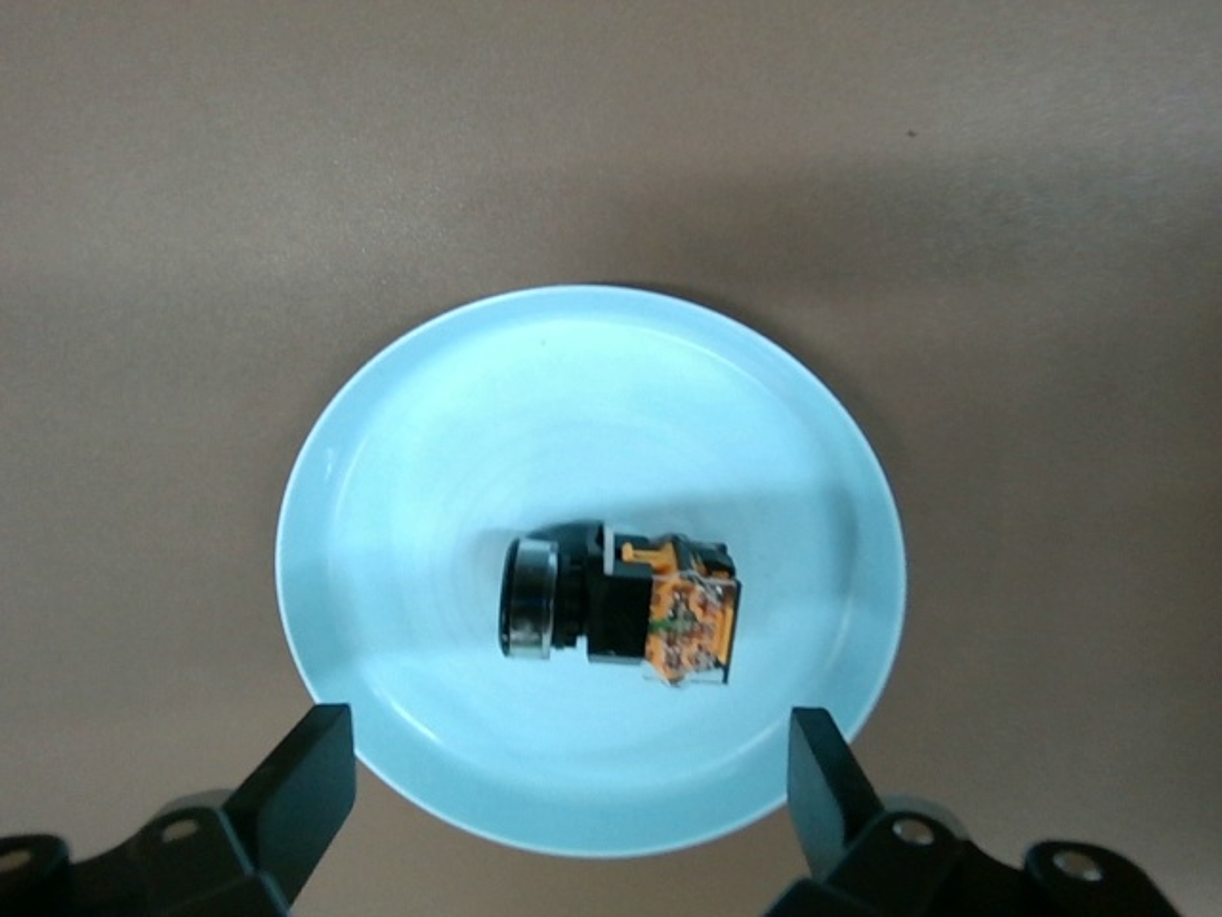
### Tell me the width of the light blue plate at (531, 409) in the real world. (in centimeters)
Something like 18 cm.

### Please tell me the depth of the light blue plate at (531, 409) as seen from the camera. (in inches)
I'd estimate 8 in.

